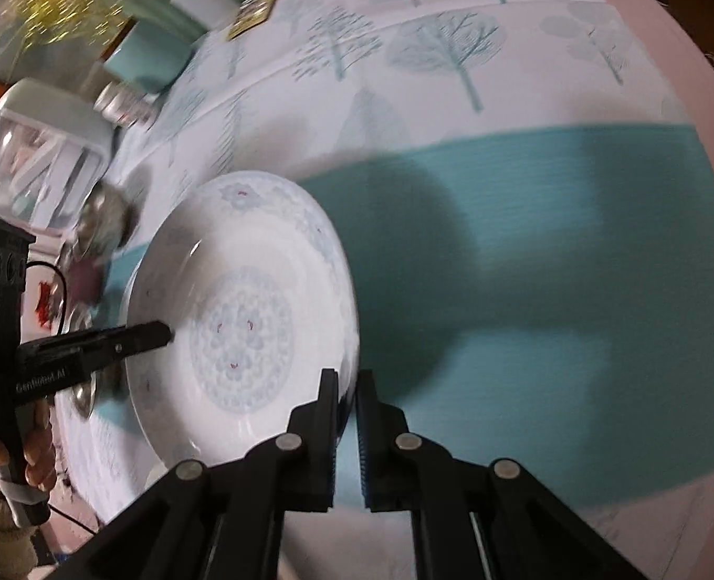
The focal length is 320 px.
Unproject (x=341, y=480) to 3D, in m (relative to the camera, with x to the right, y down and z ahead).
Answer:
(-0.009, 0.121, 0.180)

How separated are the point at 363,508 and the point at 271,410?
97 mm

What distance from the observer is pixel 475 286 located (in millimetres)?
165

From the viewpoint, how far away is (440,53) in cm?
18.9

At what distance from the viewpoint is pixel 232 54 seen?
30.4 centimetres

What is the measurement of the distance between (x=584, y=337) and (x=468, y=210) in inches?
3.76

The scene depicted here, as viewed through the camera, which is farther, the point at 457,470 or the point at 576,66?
the point at 576,66

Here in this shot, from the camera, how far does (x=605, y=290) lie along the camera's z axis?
134mm

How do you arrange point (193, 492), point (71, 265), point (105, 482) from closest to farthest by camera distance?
1. point (193, 492)
2. point (71, 265)
3. point (105, 482)

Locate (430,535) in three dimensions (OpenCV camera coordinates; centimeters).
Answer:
(1.4, 4.7, 4.7)

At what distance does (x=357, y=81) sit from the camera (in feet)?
0.706

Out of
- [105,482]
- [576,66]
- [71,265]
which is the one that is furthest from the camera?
[105,482]

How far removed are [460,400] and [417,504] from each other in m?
0.105

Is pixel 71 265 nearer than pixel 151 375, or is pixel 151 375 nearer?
pixel 151 375

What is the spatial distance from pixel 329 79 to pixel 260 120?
0.074 meters

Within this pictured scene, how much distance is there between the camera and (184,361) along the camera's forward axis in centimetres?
17.6

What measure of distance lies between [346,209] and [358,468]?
0.541 ft

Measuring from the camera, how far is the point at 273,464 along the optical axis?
0.067 metres

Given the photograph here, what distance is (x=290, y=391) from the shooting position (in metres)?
0.141

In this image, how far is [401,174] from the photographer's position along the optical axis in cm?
19.1

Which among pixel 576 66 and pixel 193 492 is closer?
pixel 193 492

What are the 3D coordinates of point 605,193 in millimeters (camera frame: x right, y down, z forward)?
(142, -55, 137)

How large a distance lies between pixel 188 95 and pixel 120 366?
1.184 feet
